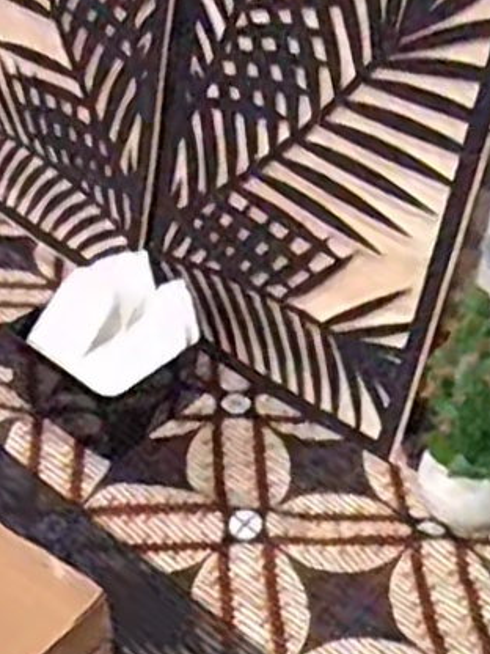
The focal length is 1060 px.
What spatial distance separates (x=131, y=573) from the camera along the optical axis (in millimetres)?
824

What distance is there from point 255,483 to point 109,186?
1.118 feet

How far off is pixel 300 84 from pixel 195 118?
5.07 inches

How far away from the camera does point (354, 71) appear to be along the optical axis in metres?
0.82

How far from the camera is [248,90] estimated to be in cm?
90.3

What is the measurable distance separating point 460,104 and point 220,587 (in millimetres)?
405

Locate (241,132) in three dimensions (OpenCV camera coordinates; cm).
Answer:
(-0.3, -17.0, 92.6)

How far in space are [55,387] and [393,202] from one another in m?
0.34

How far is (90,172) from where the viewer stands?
1.06 m

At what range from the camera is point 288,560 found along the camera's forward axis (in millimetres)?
840

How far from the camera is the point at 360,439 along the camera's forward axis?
0.95m

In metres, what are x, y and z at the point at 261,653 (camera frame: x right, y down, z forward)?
(0.013, 0.234, 0.780)

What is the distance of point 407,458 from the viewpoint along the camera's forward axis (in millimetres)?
920

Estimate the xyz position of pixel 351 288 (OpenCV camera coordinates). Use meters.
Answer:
(0.091, -0.033, 0.903)

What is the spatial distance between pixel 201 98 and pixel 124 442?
0.31 meters

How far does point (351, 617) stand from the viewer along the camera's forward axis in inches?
31.77

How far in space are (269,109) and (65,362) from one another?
0.28 metres

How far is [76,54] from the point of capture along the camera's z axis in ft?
3.32
